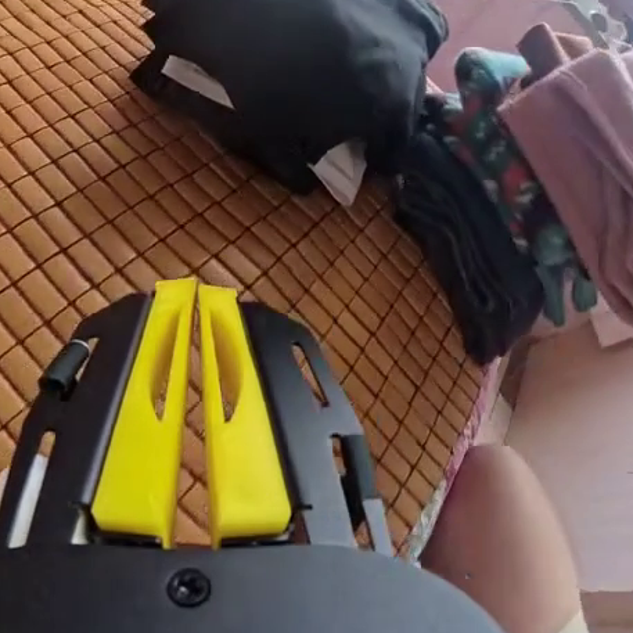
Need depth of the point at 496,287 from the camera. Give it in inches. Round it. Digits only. 17
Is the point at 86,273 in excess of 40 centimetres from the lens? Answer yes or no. no
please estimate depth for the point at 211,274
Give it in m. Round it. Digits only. 0.30
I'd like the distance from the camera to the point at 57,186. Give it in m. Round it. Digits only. 0.24
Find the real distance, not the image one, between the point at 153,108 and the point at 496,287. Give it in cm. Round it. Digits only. 41
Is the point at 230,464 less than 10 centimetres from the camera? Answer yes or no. yes
